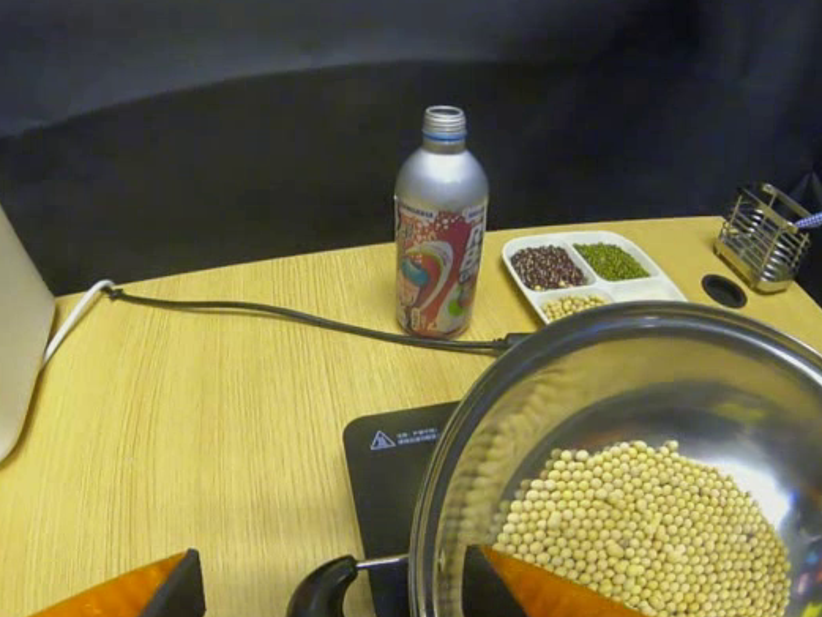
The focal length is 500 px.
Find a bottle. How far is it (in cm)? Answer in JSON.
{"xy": [440, 183], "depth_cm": 28.5}
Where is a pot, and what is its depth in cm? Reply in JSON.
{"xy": [642, 370], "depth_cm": 21.4}
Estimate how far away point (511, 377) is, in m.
0.188
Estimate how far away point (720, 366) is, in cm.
20.2
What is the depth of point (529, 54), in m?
0.404
